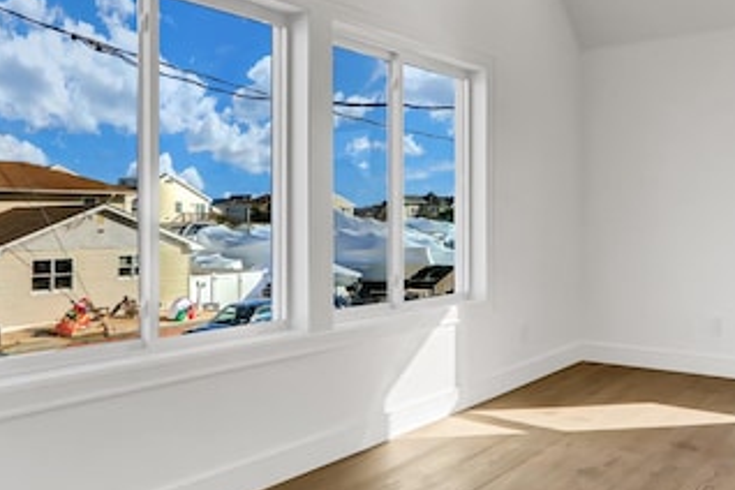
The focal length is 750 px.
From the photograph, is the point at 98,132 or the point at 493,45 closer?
the point at 98,132

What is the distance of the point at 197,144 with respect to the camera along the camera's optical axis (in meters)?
3.11

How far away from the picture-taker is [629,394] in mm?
4774

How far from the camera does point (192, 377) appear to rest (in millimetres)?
2917

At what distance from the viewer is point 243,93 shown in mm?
3311

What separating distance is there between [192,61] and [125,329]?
1.11m

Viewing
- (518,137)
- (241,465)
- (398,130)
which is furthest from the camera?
(518,137)

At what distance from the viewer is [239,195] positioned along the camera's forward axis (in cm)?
329

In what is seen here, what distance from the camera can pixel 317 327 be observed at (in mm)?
3464

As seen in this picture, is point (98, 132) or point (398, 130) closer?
point (98, 132)

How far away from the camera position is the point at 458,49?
4341mm

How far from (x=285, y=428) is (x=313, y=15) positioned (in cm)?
185

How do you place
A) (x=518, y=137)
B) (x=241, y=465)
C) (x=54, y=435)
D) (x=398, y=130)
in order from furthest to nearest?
(x=518, y=137) > (x=398, y=130) > (x=241, y=465) > (x=54, y=435)

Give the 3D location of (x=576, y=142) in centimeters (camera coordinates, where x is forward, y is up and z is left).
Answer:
(574, 81, -164)

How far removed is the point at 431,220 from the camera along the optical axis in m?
4.42

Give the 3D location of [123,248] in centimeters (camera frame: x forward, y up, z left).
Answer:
(285, -1, 91)

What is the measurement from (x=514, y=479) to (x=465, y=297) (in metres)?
1.54

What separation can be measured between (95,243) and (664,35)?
14.5ft

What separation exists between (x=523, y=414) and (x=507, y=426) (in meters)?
0.26

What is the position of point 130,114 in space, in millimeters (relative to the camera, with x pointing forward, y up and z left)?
(2847, 495, 891)

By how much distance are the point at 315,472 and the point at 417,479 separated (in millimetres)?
461

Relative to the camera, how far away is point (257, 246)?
11.1 feet
